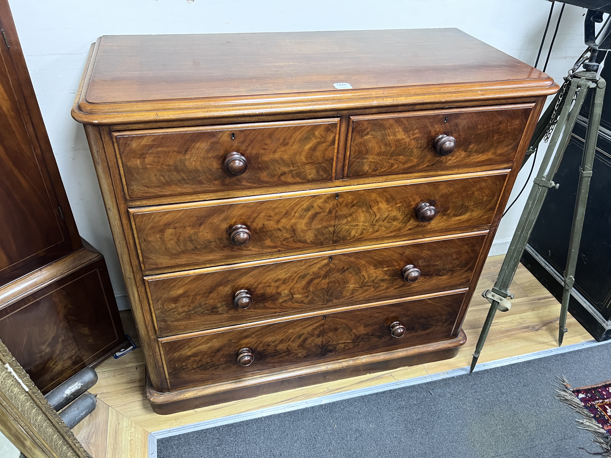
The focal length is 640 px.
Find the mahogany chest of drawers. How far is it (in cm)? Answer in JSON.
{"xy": [303, 197], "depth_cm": 165.3}
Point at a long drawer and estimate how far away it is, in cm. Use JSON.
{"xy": [310, 219], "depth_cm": 169.7}
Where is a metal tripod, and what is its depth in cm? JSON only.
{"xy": [541, 192], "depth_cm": 187.6}
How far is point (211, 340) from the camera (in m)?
1.874
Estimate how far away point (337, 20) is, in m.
1.964
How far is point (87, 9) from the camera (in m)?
1.772
